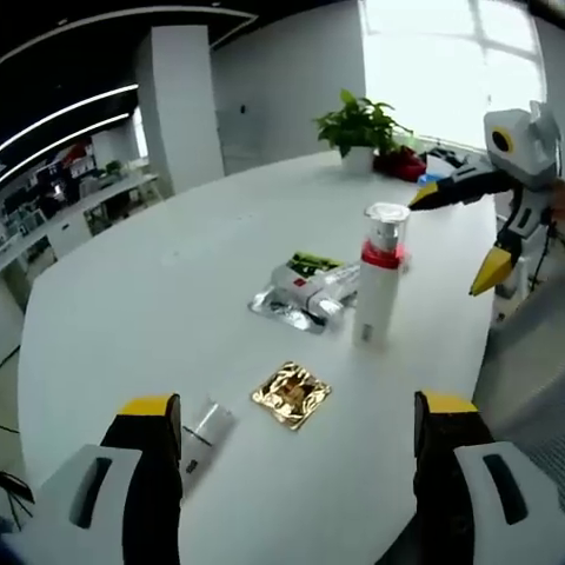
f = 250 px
the white bottle @ x=381, y=256 breadth: 3.6 centimeters
estimated depth of the gold sachet: 24.8 centimeters
